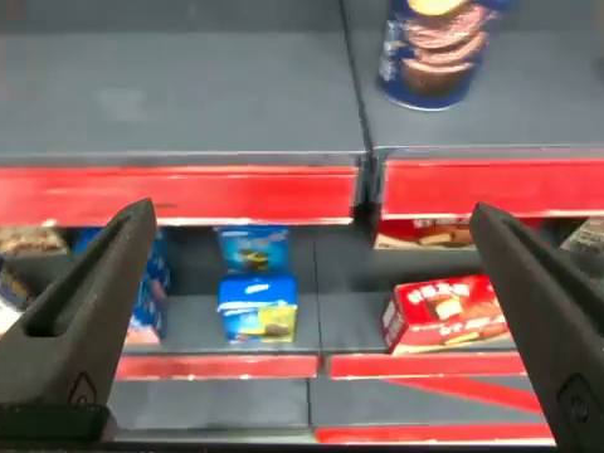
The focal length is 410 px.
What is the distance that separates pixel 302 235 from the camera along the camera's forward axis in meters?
0.70

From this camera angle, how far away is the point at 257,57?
0.33 m

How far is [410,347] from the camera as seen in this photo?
57.6cm

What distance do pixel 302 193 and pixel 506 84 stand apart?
185 millimetres

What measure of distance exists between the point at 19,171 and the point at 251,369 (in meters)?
0.44

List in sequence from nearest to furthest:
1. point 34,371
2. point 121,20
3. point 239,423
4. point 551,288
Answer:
point 34,371 < point 551,288 < point 121,20 < point 239,423

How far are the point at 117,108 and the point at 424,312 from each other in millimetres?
414

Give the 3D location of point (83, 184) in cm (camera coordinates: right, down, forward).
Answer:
(-14.4, -2.8, 26.6)

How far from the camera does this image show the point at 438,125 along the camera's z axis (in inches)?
11.88

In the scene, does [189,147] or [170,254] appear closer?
[189,147]

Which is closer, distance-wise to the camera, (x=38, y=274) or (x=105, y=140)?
(x=105, y=140)

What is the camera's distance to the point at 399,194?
30.0 cm

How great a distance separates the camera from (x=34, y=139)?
0.27 metres

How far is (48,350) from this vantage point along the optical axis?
0.07 meters

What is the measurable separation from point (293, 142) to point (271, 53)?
4.06 inches

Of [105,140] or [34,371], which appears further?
[105,140]

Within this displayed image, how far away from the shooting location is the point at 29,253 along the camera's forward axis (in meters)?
0.62

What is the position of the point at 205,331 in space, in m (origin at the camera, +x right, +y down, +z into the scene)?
(-0.140, 0.153, 0.595)

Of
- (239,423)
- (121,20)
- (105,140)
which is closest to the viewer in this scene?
(105,140)

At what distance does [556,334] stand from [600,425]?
18mm

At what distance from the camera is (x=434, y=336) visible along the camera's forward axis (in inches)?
21.53

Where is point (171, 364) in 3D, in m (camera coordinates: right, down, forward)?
(-0.189, 0.200, 0.591)

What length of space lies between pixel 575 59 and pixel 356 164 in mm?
214
